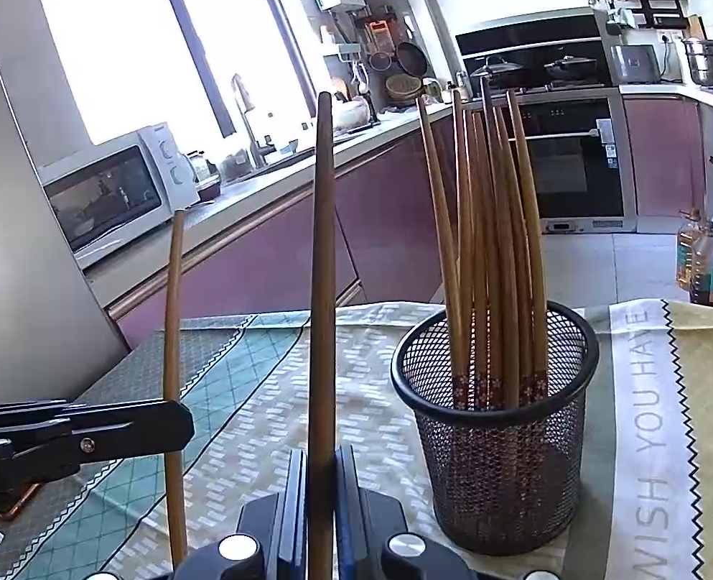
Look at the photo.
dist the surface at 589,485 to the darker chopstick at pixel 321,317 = 19 cm
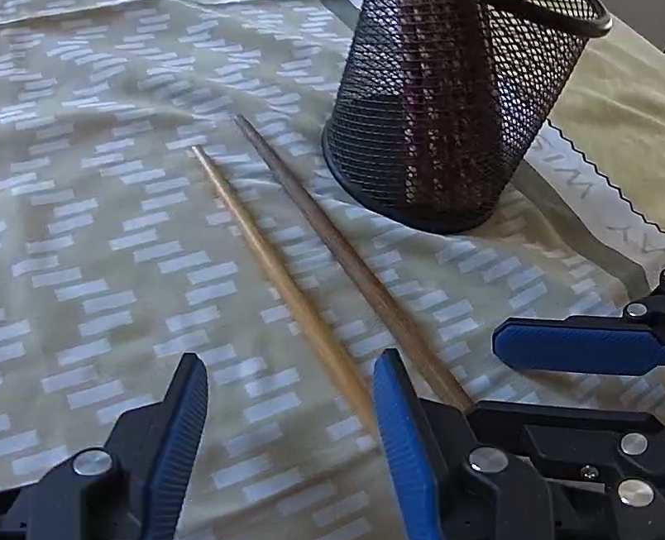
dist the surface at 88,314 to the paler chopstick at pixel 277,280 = 6 cm
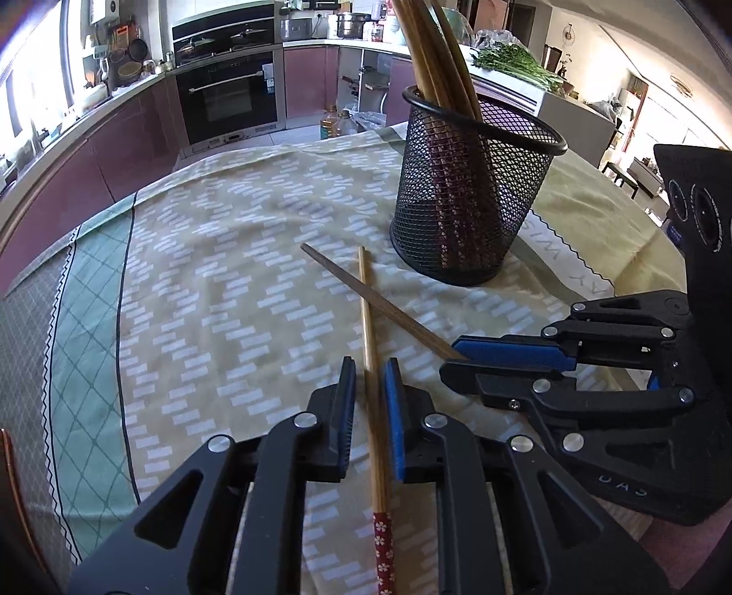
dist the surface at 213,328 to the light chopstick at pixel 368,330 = 8 cm
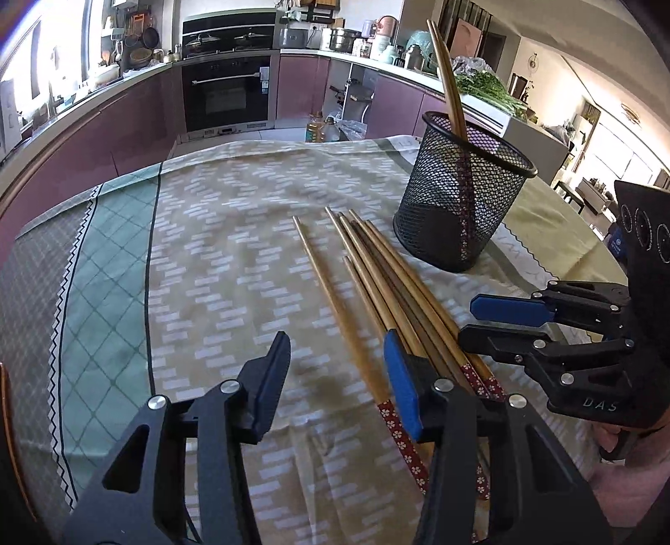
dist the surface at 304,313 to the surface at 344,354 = 3 cm
